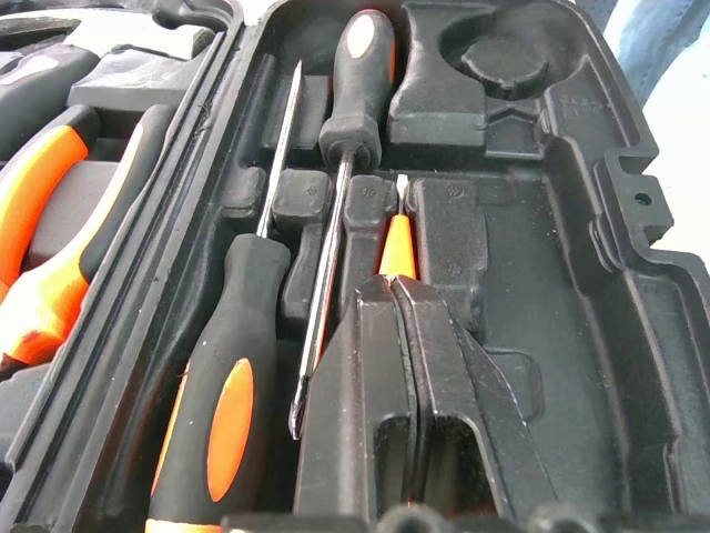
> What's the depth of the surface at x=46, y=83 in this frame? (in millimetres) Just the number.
172
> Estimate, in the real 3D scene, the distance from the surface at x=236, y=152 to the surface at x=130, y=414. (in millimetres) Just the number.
89
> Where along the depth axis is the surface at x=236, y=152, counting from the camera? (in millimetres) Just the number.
150
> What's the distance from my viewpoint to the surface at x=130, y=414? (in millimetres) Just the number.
101
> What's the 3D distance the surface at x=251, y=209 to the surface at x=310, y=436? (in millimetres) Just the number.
87
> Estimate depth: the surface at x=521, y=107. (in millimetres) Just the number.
164
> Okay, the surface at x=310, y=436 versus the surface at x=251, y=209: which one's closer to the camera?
surface at x=310, y=436
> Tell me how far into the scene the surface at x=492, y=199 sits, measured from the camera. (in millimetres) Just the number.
155
